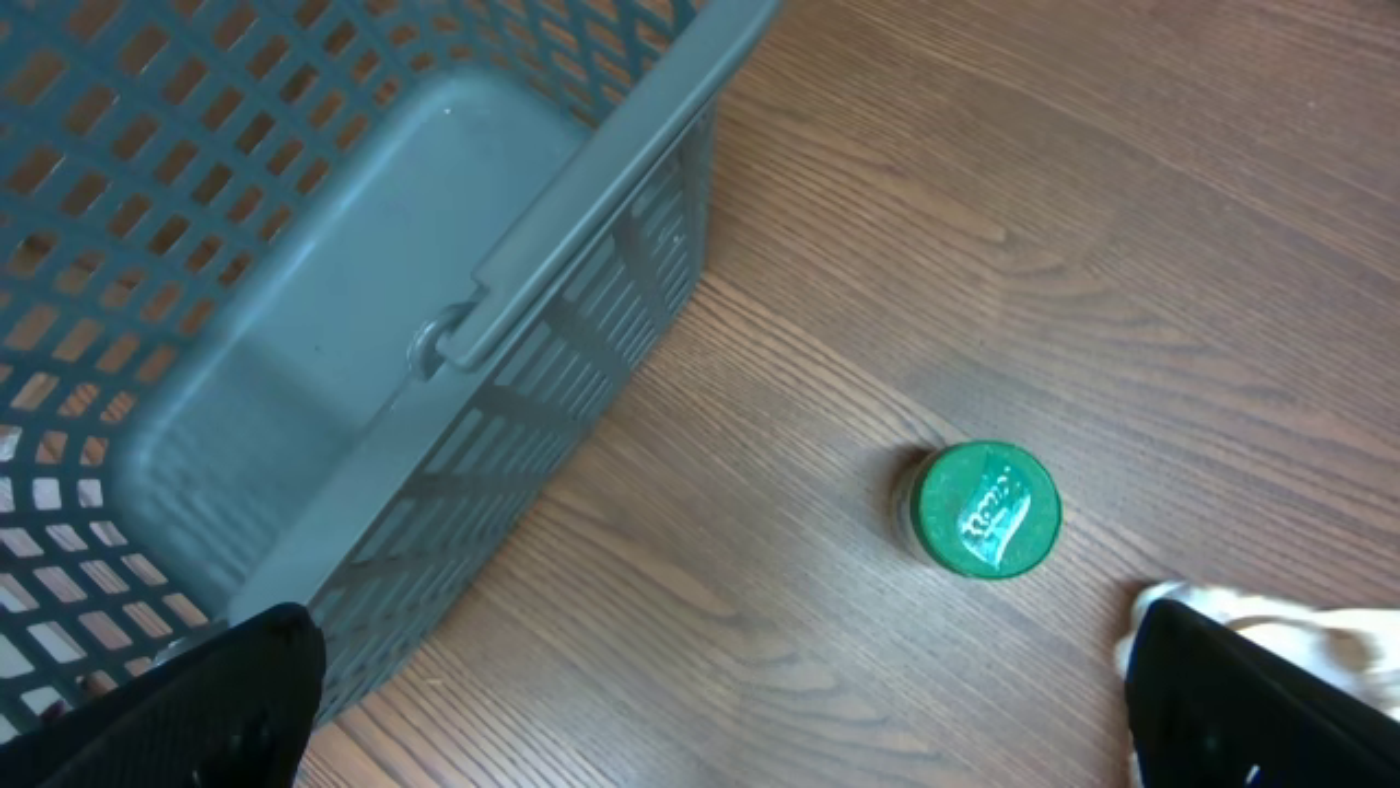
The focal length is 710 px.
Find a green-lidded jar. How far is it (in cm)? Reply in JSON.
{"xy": [978, 513], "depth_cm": 33.4}
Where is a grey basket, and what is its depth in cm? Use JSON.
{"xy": [353, 200], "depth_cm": 44.5}
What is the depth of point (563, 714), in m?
0.417
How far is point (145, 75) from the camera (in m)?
0.323
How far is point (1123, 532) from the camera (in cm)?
40.4
